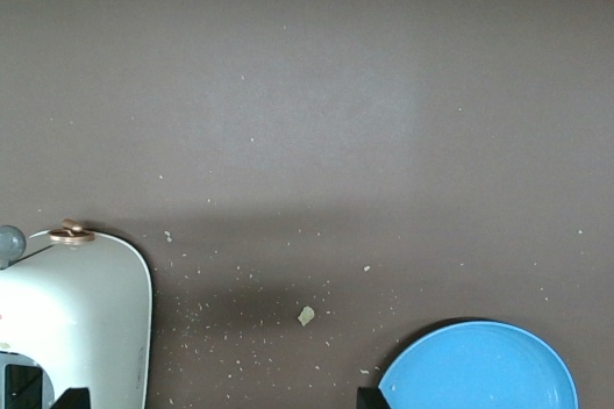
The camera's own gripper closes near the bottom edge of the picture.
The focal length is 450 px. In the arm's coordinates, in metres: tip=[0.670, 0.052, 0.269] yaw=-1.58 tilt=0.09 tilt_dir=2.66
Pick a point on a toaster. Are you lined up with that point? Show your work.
Toaster: at (49, 309)
Going straight down, the gripper lands at: (255, 242)
Error right in the picture ~ -0.125 m
Error up in the picture ~ -0.008 m
Picture right, in the arm's axes = (cos(yaw), sin(yaw)) = (cos(-1.58), sin(-1.58)) = (-0.009, -1.000)
Picture up, in the arm's axes = (-sin(yaw), cos(yaw)) = (1.000, -0.009)
Move = error right * picture right + error up * picture up = -0.125 * (-0.009, -1.000) + (-0.008) * (1.000, -0.009) = (-0.007, 0.125) m
Target = tip + move = (0.670, 0.052) + (-0.007, 0.125) = (0.663, 0.177) m
Length of the move = sqrt((-0.007)**2 + 0.125**2) = 0.125 m
Lined up (within 0.02 m)? 0.125 >= 0.02, so no
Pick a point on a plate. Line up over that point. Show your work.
Plate: at (478, 387)
Going straight down, the gripper lands at: (255, 242)
Error right in the picture ~ 0.221 m
Error up in the picture ~ -0.150 m
Picture right, in the arm's axes = (cos(yaw), sin(yaw)) = (cos(-1.58), sin(-1.58)) = (-0.009, -1.000)
Picture up, in the arm's axes = (-sin(yaw), cos(yaw)) = (1.000, -0.009)
Move = error right * picture right + error up * picture up = 0.221 * (-0.009, -1.000) + (-0.150) * (1.000, -0.009) = (-0.152, -0.220) m
Target = tip + move = (0.670, 0.052) + (-0.152, -0.220) = (0.518, -0.168) m
Length of the move = sqrt((-0.152)**2 + (-0.220)**2) = 0.267 m
Already lined up (within 0.02 m)? 0.267 >= 0.02, so no
